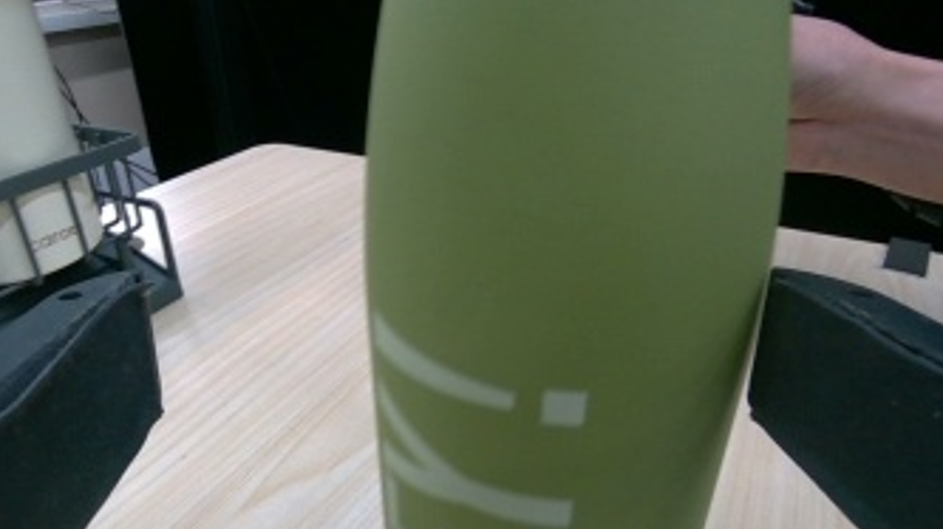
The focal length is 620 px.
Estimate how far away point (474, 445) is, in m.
0.083
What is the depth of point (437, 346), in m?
0.080
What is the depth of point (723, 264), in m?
0.074
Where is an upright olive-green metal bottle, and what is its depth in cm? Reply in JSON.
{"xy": [576, 244], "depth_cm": 6.9}
